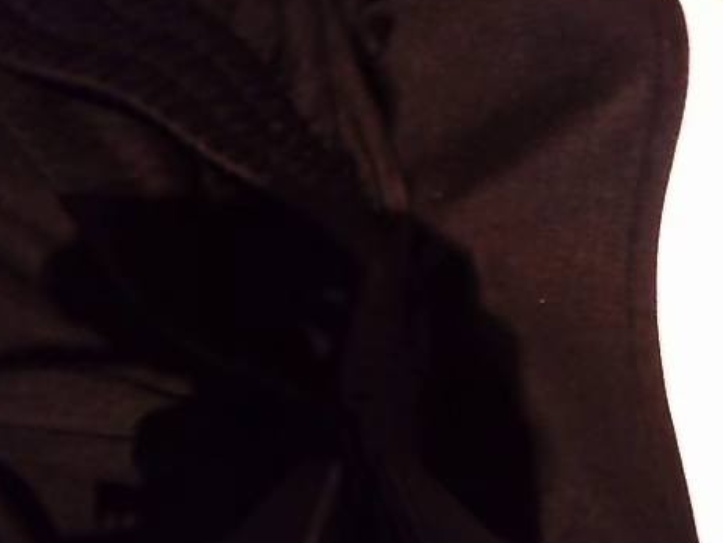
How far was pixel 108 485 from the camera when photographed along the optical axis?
0.15 meters

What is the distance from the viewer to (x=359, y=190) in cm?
15.7

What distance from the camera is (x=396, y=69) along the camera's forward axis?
0.16 metres

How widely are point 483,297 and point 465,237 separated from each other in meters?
0.01

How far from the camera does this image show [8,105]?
0.17 meters

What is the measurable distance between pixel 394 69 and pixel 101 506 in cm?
11.4

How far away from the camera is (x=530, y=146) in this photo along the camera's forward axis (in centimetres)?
15.7

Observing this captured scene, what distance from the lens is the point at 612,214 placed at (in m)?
0.15

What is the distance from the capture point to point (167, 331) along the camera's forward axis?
0.15 meters

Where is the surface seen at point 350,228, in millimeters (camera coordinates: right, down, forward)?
(-2, -9, 153)

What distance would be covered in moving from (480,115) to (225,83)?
0.06 m

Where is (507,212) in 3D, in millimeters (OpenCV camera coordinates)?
(31, -13, 154)

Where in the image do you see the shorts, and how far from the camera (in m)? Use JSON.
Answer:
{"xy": [540, 242], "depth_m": 0.153}

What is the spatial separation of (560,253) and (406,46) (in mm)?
58

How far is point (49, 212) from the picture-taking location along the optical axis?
0.528 feet
